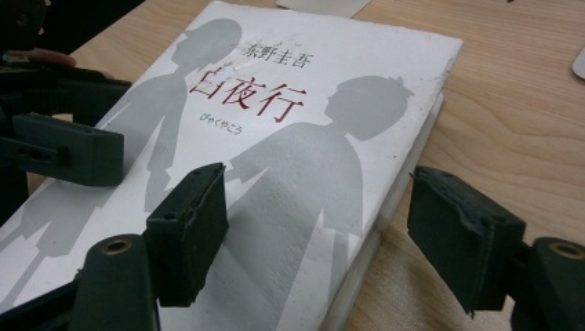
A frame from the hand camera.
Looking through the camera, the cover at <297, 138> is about 10.1 centimetres away.
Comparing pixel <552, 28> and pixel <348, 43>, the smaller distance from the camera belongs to pixel <348, 43>.
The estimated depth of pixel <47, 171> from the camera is 11.1 centimetres.
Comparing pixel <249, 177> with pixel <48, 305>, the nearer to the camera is pixel <48, 305>.
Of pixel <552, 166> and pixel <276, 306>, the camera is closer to pixel <276, 306>.
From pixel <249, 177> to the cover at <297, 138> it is 2.1 centimetres.
